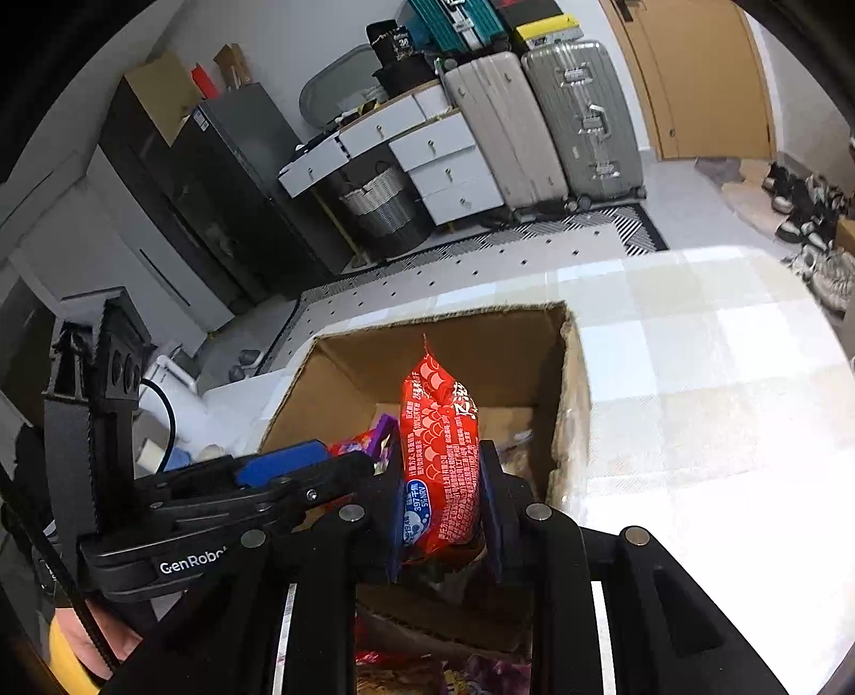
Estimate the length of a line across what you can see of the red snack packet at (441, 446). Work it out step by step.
Real size ≈ 2.6 cm
Endpoints: (403, 448), (479, 445)
Size in the image = √((479 − 403)² + (448 − 445)²) = 76 px
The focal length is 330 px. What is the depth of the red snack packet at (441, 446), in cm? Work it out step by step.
Distance from the camera = focal length × real size / size in the image = 330 × 2.6 / 76 = 11.3 cm
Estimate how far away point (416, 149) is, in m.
1.26
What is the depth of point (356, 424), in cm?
30.2
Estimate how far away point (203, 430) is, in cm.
74.3
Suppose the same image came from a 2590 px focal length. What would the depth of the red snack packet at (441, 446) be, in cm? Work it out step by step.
Distance from the camera = focal length × real size / size in the image = 2590 × 2.6 / 76 = 88.6 cm
